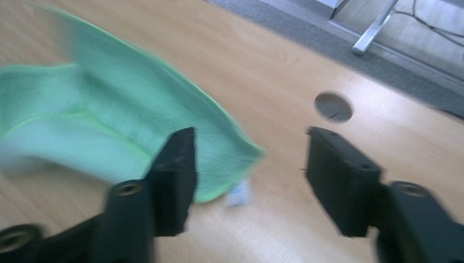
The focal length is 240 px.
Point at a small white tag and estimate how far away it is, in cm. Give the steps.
Position in the image: (239, 194)
Edges: (228, 192), (250, 192)
Size in the image = 250 - 228 = 22 px
Real size ~ 2.1 cm
Distance from the camera = focal length * real size / size in the image = 240 * 2.1 / 22 = 22.9 cm
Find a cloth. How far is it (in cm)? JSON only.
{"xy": [111, 125], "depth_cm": 25.5}
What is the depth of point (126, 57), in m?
0.240
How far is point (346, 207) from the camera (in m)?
0.072
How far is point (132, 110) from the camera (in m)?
0.254
